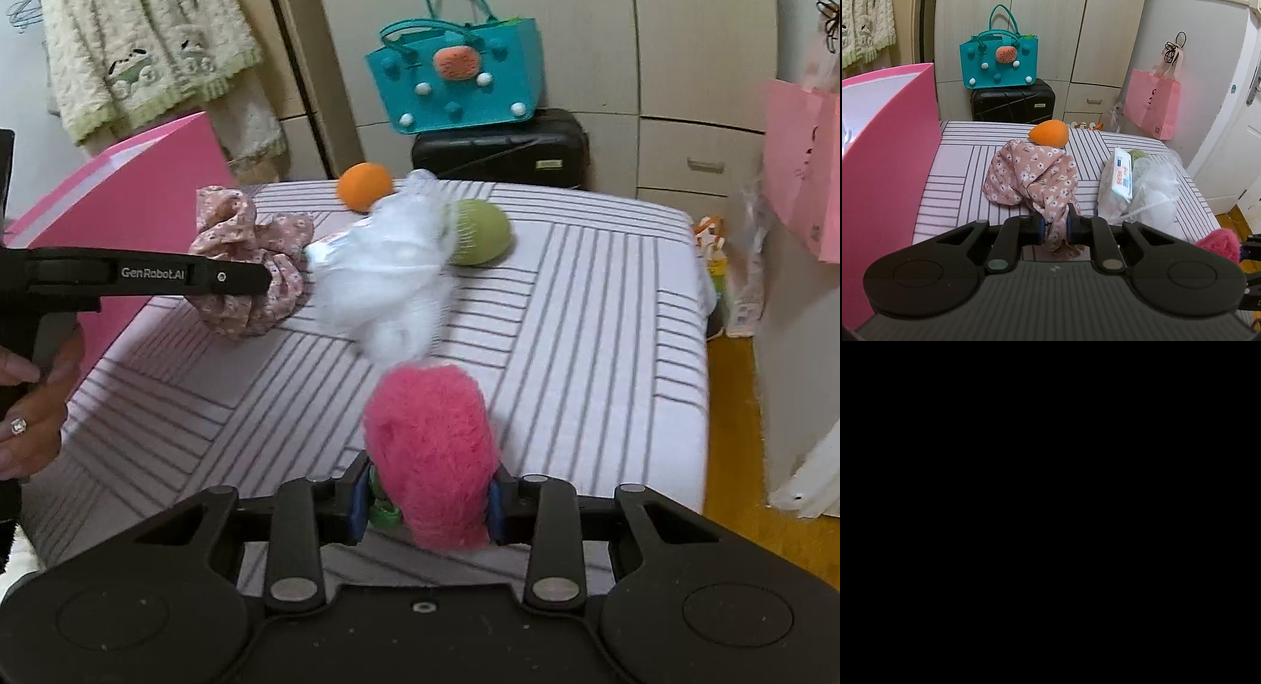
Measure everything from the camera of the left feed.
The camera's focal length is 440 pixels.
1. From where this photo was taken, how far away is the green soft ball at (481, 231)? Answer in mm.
244 mm.
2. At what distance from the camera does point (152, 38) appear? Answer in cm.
72.6 cm.
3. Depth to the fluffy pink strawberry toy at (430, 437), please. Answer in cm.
11.1 cm.
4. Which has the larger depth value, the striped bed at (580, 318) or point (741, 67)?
Point (741, 67).
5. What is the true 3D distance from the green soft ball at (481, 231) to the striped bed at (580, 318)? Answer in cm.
7.3 cm.
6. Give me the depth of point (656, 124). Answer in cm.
82.6 cm.
